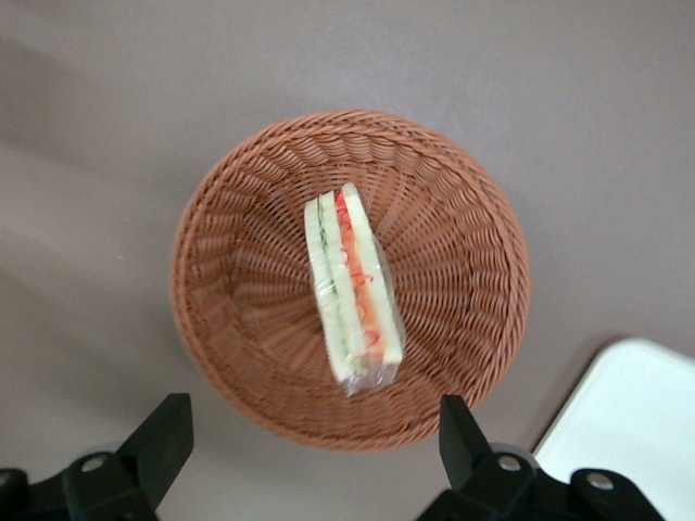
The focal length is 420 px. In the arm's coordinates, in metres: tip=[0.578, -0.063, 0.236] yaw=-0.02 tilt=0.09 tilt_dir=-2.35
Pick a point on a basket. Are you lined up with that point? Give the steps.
Basket: at (445, 227)
Going straight down, the gripper lands at: (343, 298)
Error right in the image ≈ 0.083 m
Error up in the image ≈ 0.037 m
Image right, in the arm's axes = (cos(yaw), sin(yaw)) = (cos(-0.02), sin(-0.02)) = (1.000, -0.020)
Image up, in the arm's axes = (-sin(yaw), cos(yaw)) = (0.020, 1.000)
Move = error right × image right + error up × image up = 0.083 × (1.000, -0.020) + 0.037 × (0.020, 1.000) = (0.084, 0.035) m
Target = tip + move = (0.578, -0.063) + (0.084, 0.035) = (0.662, -0.028) m
Length of the move = √(0.084² + 0.035²) = 0.091 m
Lined up (within 0.02 m)? 0.091 ≥ 0.02, so no
